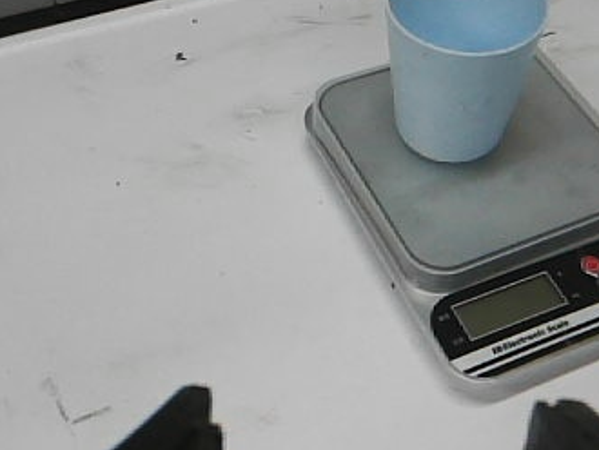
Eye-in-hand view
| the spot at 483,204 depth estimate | 440 millimeters |
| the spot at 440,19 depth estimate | 452 millimeters |
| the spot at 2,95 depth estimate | 550 millimeters |
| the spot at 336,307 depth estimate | 446 millimeters |
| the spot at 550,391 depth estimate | 410 millimeters |
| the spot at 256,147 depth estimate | 519 millimeters |
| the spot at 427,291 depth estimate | 425 millimeters |
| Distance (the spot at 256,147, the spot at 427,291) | 148 millimeters |
